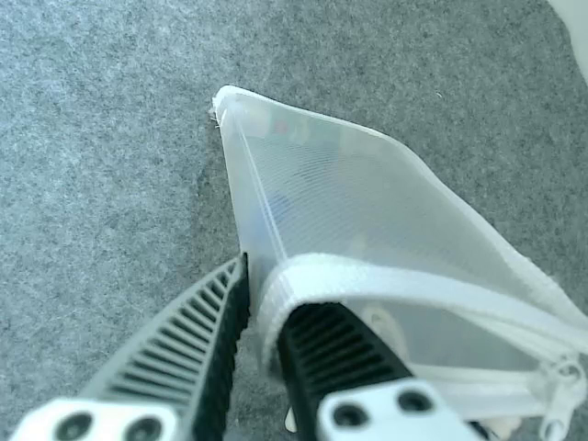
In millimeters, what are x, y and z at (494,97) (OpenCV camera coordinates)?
(144, -91, 300)

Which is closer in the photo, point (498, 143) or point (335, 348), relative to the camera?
point (335, 348)

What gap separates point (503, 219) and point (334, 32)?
0.177 meters

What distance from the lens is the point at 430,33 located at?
11.37 inches

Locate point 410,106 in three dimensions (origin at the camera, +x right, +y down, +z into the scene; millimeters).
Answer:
(80, -81, 286)

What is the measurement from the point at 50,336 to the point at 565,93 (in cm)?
38.8

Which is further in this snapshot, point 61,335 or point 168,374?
point 61,335

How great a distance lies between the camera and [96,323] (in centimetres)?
24.4

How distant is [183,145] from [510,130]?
232mm

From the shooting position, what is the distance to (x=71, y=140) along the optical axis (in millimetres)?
239

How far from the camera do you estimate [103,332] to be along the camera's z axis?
0.801 ft

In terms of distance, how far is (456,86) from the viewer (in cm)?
29.3

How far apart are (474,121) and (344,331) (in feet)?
0.819

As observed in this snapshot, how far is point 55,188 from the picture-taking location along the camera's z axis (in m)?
0.238

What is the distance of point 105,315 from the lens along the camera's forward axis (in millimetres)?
244

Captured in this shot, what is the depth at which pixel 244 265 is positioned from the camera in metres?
0.142

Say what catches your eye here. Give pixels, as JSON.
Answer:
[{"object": "translucent pouch", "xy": [349, 211]}]

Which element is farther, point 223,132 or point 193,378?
point 223,132
